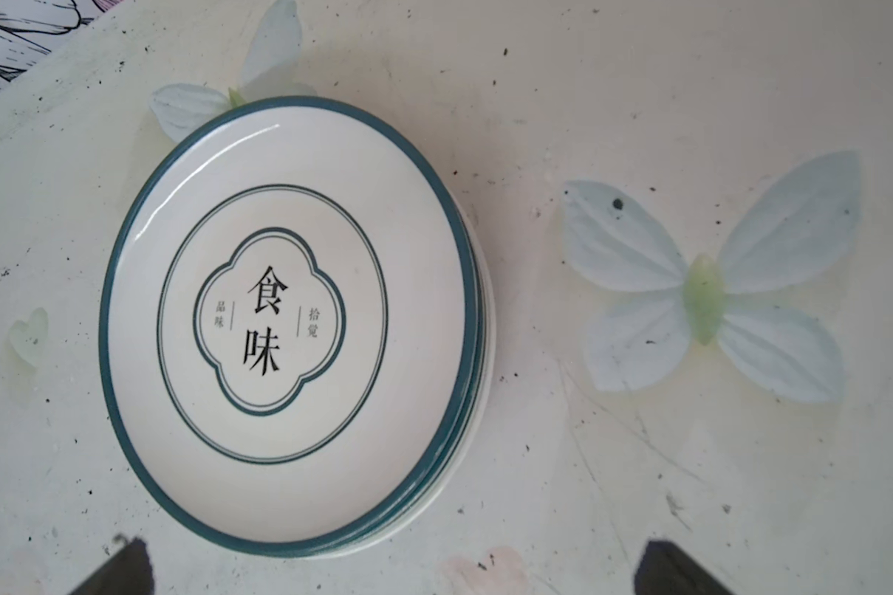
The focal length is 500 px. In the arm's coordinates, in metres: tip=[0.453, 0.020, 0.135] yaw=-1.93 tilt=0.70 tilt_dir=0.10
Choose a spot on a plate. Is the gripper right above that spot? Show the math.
Plate: at (294, 303)
Spot straight below the gripper: (492, 457)
Offset right in the image ≈ -0.085 m
Offset up in the image ≈ 0.063 m
Image right, in the arm's axes = (cos(yaw), sin(yaw)) = (cos(-1.93), sin(-1.93)) = (-0.352, -0.936)
Image up, in the arm's axes = (-sin(yaw), cos(yaw)) = (0.936, -0.352)
Move = offset right × image right + offset up × image up = -0.085 × (-0.352, -0.936) + 0.063 × (0.936, -0.352) = (0.089, 0.057) m
New position = tip + move = (0.453, 0.020) + (0.089, 0.057) = (0.542, 0.077) m
Length of the move = √(0.089² + 0.057²) = 0.106 m
Lined up (within 0.02 m)? 0.106 ≥ 0.02, so no
